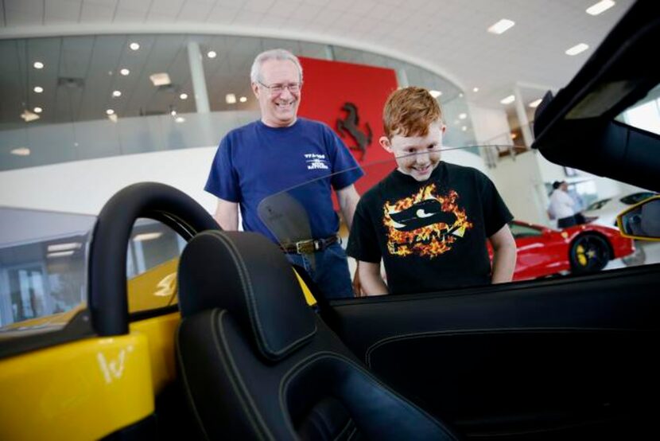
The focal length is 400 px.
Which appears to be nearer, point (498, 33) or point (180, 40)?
point (180, 40)

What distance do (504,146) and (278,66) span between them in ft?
3.69

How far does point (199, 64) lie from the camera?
284 inches

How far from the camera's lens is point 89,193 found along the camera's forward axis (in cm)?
591

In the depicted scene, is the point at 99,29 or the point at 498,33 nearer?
the point at 99,29

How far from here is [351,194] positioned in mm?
1233

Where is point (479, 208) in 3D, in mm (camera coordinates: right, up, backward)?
(400, 31, -1065)

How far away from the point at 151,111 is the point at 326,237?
7.17 metres

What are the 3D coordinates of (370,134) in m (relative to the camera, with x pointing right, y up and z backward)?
(0.77, 1.62, -7.45)

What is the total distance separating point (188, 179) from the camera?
629cm

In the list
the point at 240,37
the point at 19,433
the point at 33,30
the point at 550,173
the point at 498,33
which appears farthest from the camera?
the point at 498,33

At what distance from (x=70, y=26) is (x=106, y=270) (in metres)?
7.43

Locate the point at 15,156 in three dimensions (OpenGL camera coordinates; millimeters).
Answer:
(-4708, 958, -5945)

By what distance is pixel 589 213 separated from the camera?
3.84 feet

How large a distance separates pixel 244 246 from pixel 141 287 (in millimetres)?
376

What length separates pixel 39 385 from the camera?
0.49 m

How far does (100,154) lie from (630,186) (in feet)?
22.4

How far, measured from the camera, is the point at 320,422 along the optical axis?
70 centimetres

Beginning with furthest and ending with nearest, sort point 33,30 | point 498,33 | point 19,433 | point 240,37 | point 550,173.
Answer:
point 498,33 → point 240,37 → point 33,30 → point 550,173 → point 19,433

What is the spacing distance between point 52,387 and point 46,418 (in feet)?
0.12

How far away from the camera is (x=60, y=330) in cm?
55

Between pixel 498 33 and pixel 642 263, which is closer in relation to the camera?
pixel 642 263

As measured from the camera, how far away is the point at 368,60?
884 centimetres
